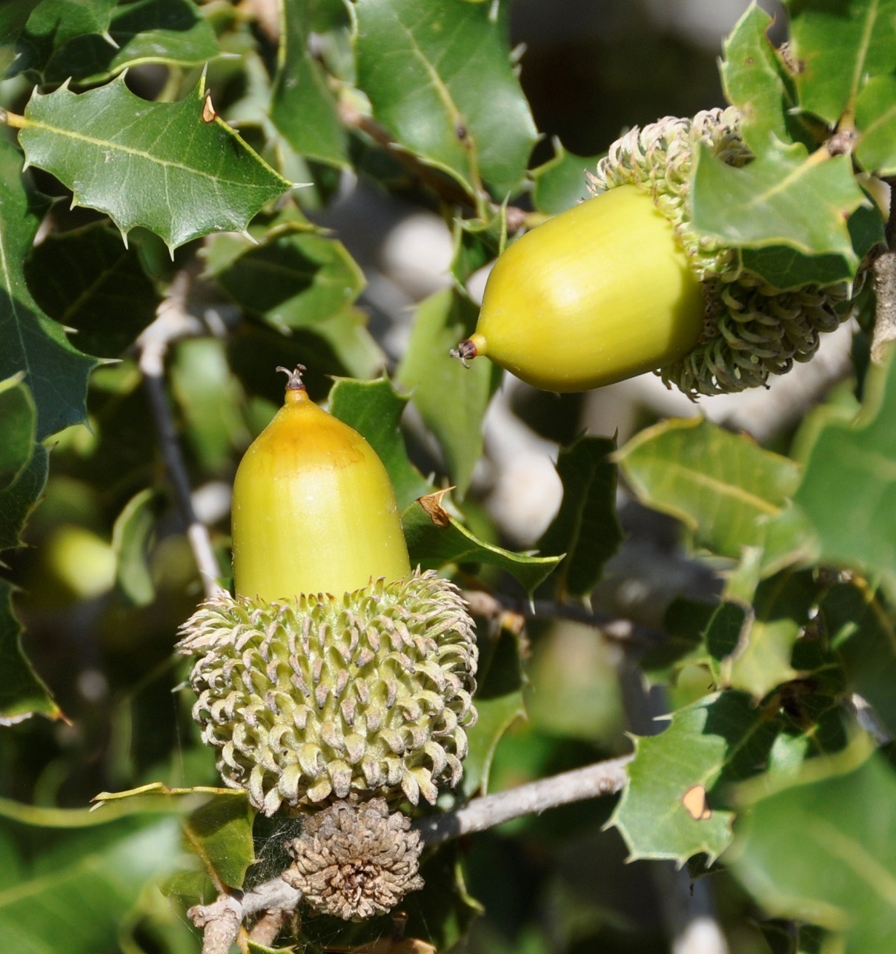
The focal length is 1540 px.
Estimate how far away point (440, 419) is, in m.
0.200
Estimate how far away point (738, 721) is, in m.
0.156
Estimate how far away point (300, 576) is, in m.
0.155
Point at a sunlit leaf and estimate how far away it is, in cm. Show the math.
Position in the image: (148, 160)
Endpoints: (23, 120), (275, 196)
Apparent span = √((275 - 23)² + (196 - 120)²) = 263 px
Actual span ≈ 2.8 cm
Depth = focal length · actual span / apparent span = 1540 · 2.8 / 263 = 16.4 cm
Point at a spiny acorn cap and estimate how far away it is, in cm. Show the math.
Position in the image: (337, 690)
Endpoints: (194, 705), (474, 682)
Apparent span = √((474 - 194)² + (705 - 682)²) = 281 px
Actual span ≈ 2.8 cm
Depth = focal length · actual span / apparent span = 1540 · 2.8 / 281 = 15.3 cm
